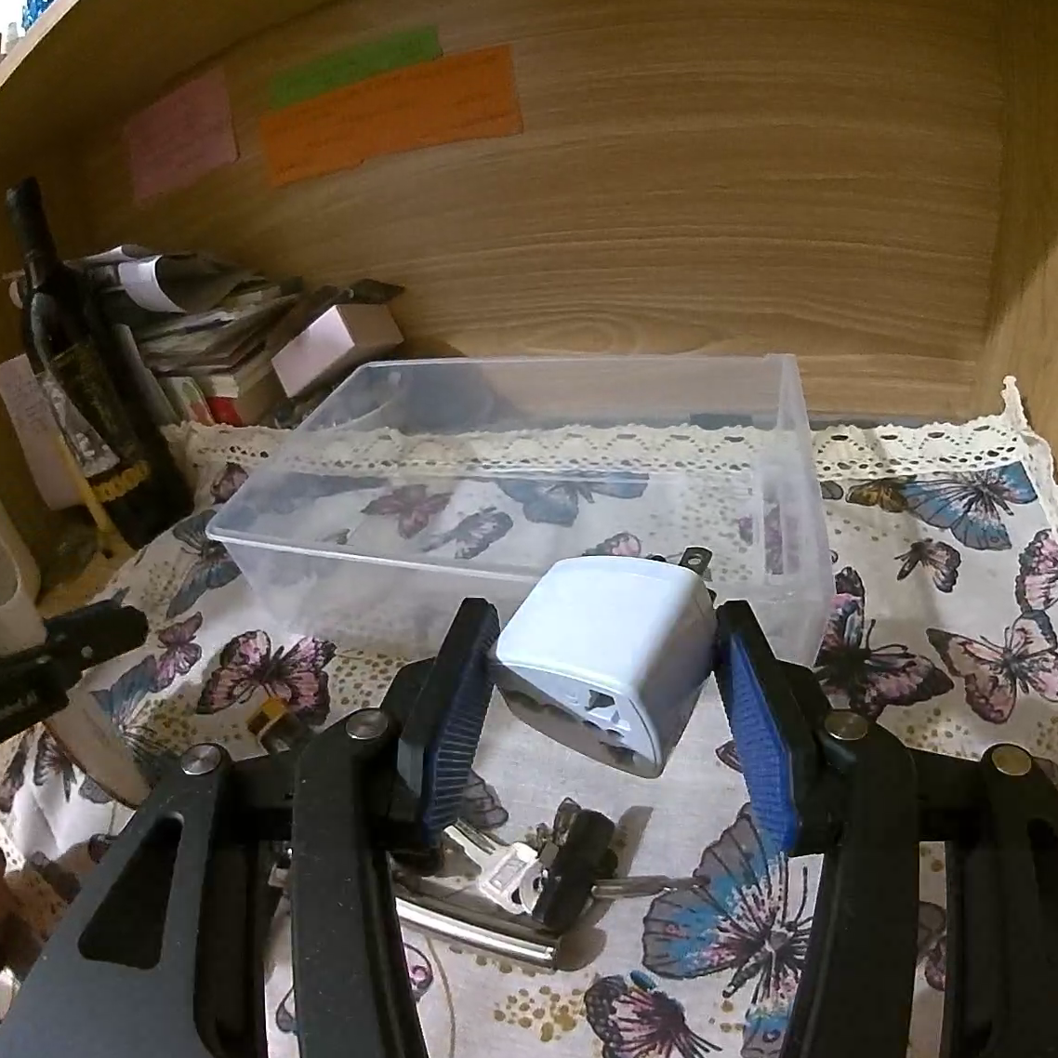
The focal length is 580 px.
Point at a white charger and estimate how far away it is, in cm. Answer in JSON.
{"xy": [603, 655], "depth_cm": 9.3}
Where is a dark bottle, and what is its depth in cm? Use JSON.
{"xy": [123, 458], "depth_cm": 29.7}
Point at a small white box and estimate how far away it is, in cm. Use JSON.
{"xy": [345, 337], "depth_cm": 34.2}
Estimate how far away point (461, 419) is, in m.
0.350
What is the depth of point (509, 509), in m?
0.323
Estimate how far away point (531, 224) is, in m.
0.355
